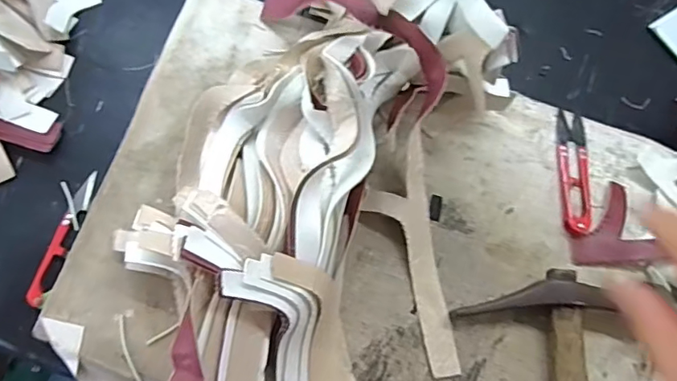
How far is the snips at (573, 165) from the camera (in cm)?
39.4
